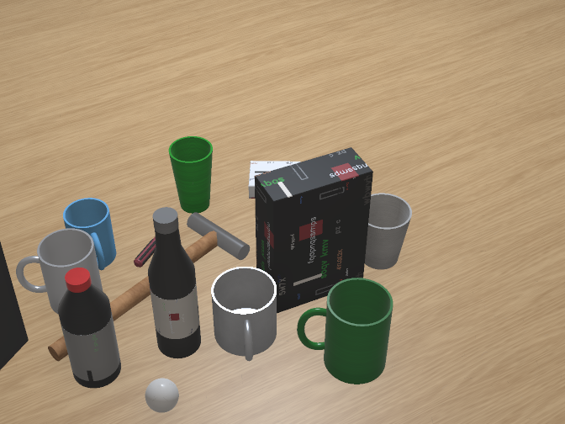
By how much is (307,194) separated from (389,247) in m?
0.208

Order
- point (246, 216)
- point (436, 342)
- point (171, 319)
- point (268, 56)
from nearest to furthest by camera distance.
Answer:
point (171, 319) < point (436, 342) < point (246, 216) < point (268, 56)

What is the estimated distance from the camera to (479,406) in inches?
43.76

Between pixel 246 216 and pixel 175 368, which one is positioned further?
pixel 246 216

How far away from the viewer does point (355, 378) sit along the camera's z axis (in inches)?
44.44

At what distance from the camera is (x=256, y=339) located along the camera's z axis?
1.152 meters

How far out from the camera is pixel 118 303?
120.7cm

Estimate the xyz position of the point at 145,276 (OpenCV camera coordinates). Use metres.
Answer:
(-0.203, 0.096, 1.282)

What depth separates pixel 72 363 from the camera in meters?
1.109

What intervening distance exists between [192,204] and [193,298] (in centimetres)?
28.9

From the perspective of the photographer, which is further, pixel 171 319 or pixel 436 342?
pixel 436 342

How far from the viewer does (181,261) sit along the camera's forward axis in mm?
1070

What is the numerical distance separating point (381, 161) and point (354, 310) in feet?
1.331

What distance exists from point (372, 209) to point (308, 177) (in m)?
0.203

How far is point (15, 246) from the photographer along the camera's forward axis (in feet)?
4.358

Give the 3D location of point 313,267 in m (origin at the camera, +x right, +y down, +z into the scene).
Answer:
(0.042, 0.076, 1.200)

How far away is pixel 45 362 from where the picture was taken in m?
1.159
